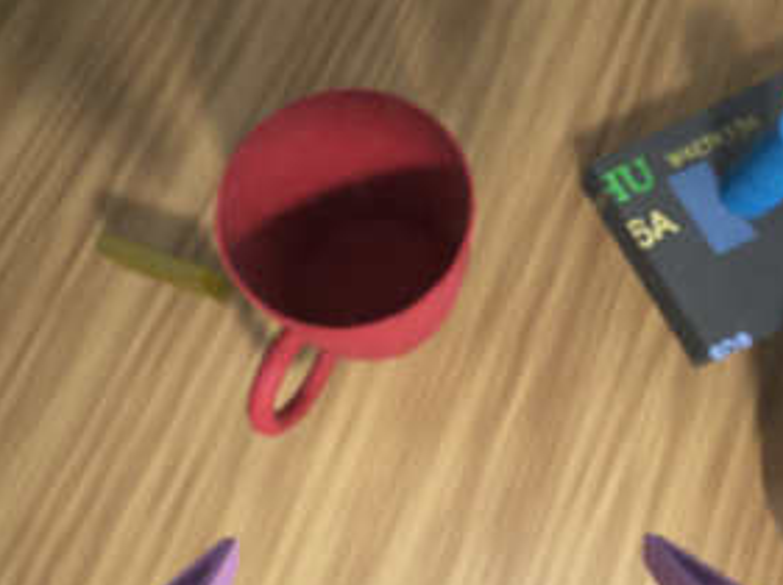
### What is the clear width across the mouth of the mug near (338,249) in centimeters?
~9.0 cm

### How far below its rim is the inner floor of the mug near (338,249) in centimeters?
~10.8 cm

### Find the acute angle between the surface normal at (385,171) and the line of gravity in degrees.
~86°

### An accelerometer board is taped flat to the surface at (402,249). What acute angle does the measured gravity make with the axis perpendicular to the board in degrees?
~0°

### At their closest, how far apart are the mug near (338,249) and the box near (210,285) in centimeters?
~3.5 cm

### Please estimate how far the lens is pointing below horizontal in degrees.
~74°

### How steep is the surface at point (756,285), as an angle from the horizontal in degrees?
~0°

